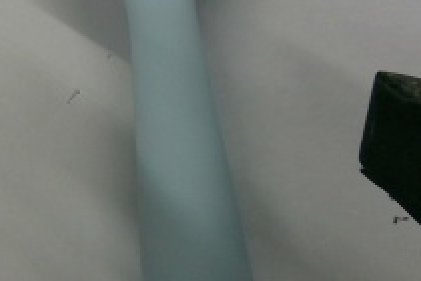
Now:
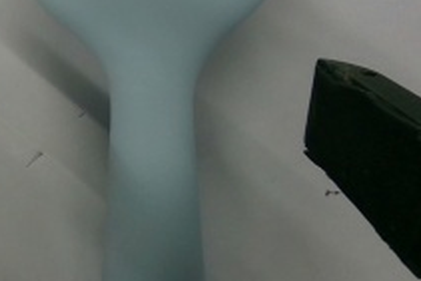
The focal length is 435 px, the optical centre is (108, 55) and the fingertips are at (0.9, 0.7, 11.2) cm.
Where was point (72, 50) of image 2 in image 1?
[97, 3]
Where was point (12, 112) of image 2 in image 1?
[51, 60]
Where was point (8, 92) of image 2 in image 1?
[45, 45]
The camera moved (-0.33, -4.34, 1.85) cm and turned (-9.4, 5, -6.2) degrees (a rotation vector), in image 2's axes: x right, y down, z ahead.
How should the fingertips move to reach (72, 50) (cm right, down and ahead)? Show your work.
In image 1: (97, 3)
Lens distortion: small
Without the rotation = (97, 3) rotated by (9.4, -5, 6.2) degrees = (68, -75)
Disparity in y = -75 - 50 = -125 px
Pixels from centre = -75 - 55 = -130 px
Depth = (focal length * move down - pixels from centre * move ahead) / disparity = (435 * (-4.34) - (-130) * 1.85) / (-125) = (-1887.9 - (-240.5)) / (-125) = -1647.4 / (-125) = 13.2 cm
Right of the camera = (x - centre x) * depth / focal length = (72 - 108) * 13.2 / 435 = -1.1 cm
Down from the camera = (y - centre y) * depth / focal length = (50 - 55) * 13.2 / 435 = -0.2 cm
From the fingertips = (right, down, depth) - fingertips = (-1.1, -0.2, 13.2) - (0.9, 0.7, 11.2) = (-2.0, -0.9, 2.0) cm
Between the fingers? no
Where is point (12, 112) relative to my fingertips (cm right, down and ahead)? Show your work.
In image 1: (51, 60)
Lens distortion: small
Without the rotation = (51, 60) rotated by (9.4, -5, 6.2) degrees = (15, -21)
Disparity in y = -21 - 112 = -133 px
Pixels from centre = -21 - 55 = -76 px
Depth = (focal length * move down - pixels from centre * move ahead) / disparity = (435 * (-4.34) - (-76) * 1.85) / (-133) = (-1887.9 - (-140.6)) / (-133) = -1747.3 / (-133) = 13.1 cm
Right of the camera = (x - centre x) * depth / focal length = (12 - 108) * 13.1 / 435 = -2.9 cm
Down from the camera = (y - centre y) * depth / focal length = (112 - 55) * 13.1 / 435 = 1.7 cm
From the fingertips = (right, down, depth) - fingertips = (-2.9, 1.7, 13.1) - (0.9, 0.7, 11.2) = (-3.8, 1.0, 1.9) cm
Between the fingers? no
